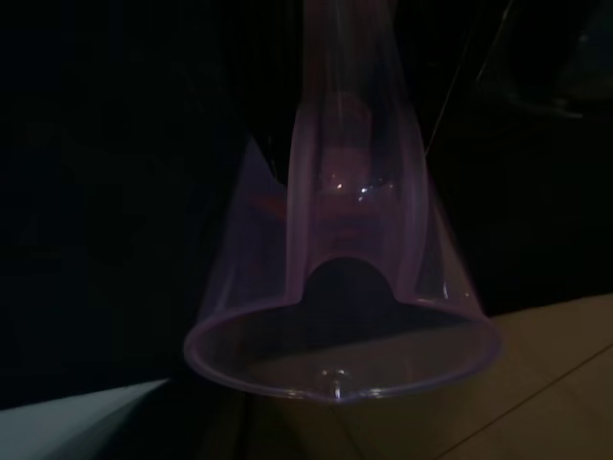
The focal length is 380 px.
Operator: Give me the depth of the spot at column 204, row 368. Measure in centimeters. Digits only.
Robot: 11
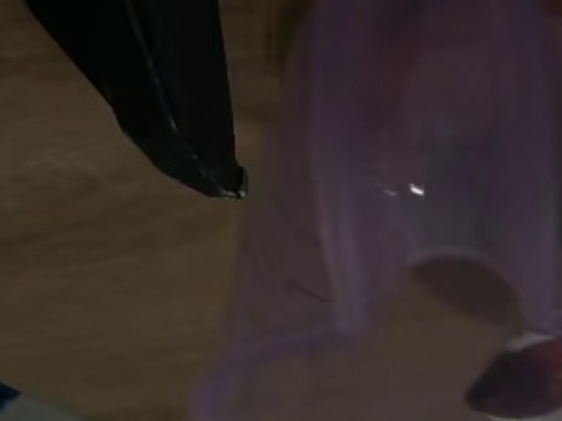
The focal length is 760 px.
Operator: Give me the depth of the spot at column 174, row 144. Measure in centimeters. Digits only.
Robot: 9
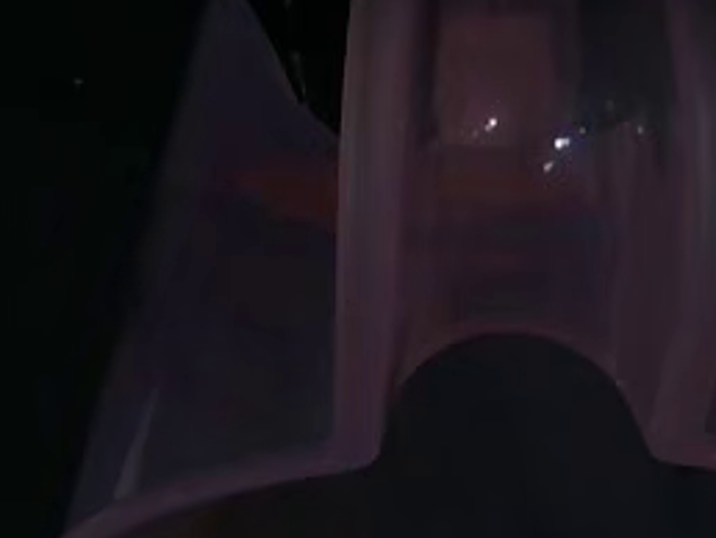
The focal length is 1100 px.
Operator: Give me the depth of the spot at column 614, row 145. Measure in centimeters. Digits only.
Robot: 7
